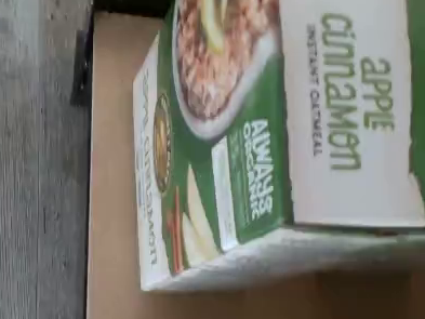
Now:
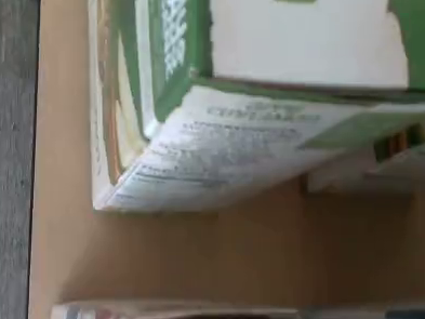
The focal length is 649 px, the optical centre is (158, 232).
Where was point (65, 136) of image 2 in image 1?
[114, 228]
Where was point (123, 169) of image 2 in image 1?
[189, 266]
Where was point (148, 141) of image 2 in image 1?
[224, 252]
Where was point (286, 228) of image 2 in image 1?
[303, 304]
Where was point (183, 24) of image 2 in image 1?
[270, 186]
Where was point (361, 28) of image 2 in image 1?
[392, 186]
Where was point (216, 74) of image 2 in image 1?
[296, 221]
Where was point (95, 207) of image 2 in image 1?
[143, 289]
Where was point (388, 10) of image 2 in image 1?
[410, 172]
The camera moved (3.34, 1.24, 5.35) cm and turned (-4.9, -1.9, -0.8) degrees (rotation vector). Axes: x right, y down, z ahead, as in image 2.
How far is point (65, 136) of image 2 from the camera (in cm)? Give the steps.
Same point in image 1: (114, 228)
Lens distortion: small
With the camera's turn undone = (114, 228) rotated by (4.9, 1.9, 0.8) degrees = (136, 172)
Parallax in x = 136 - 65 = 71 px
Pixels from centre = 136 - 158 = -22 px
Depth = (focal length × move right - pixels from centre × move ahead) / parallax = (649 × 3.34 - (-22) × 5.35) / 71 = (2167.66 - (-117.7)) / 71 = 2285.36 / 71 = 32.2 cm
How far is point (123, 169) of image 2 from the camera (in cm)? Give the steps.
Same point in image 1: (189, 266)
Lens distortion: small
With the camera's turn undone = (189, 266) rotated by (4.9, 1.9, 0.8) degrees = (210, 211)
Parallax in x = 210 - 123 = 87 px
Pixels from centre = 210 - 158 = 52 px
Depth = (focal length × move right - pixels from centre × move ahead) / parallax = (649 × 3.34 - 52 × 5.35) / 87 = (2167.66 - 278.2) / 87 = 1889.46 / 87 = 21.7 cm
